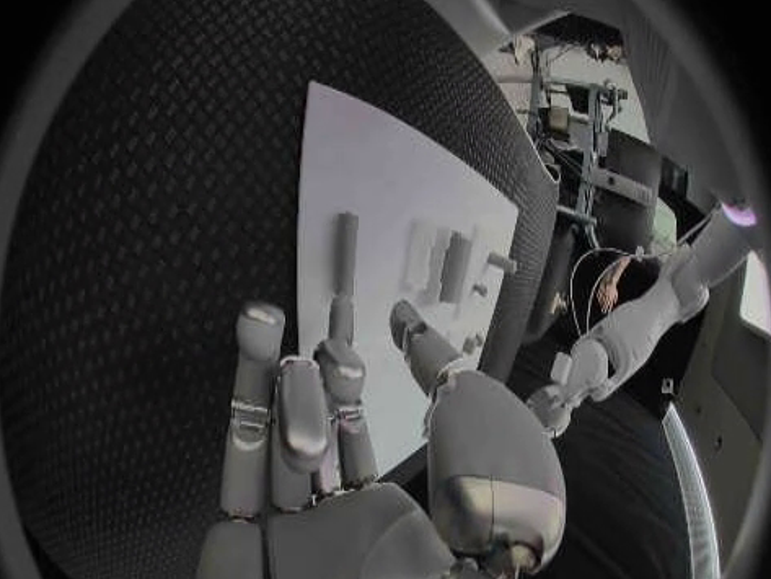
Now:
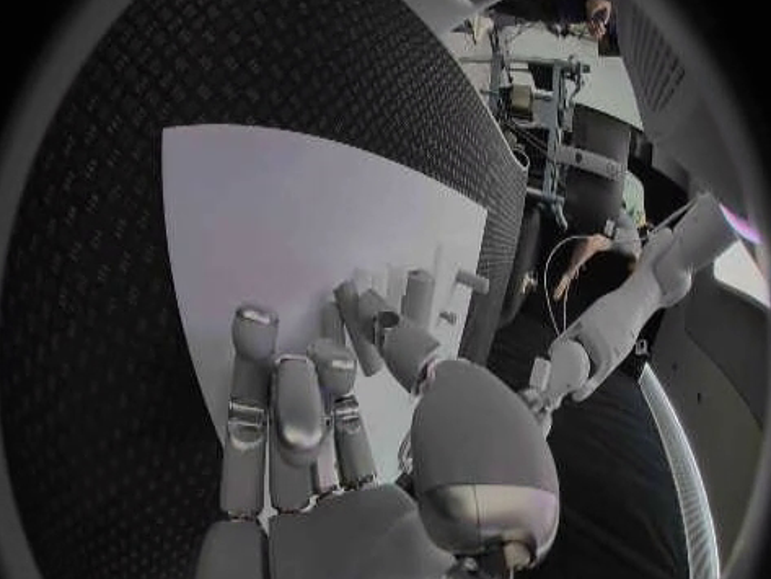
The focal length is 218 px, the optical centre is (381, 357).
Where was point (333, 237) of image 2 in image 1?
[398, 187]
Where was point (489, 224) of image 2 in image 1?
[520, 224]
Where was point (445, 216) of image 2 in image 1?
[480, 200]
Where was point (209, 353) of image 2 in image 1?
[304, 235]
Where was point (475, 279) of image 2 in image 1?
[506, 262]
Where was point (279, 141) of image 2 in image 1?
[371, 112]
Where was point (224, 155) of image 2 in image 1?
[337, 109]
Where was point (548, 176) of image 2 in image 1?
[582, 197]
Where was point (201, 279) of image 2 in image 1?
[311, 181]
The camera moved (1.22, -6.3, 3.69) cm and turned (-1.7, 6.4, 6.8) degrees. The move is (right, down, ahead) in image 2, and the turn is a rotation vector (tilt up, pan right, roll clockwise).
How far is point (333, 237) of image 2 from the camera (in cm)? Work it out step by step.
Same point in image 1: (398, 187)
Lens distortion: too large to triangulate
Depth by eye ~ 12.8 cm
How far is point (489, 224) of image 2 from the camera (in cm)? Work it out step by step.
Same point in image 1: (520, 224)
Lens distortion: too large to triangulate
Depth by eye ~ 34.1 cm
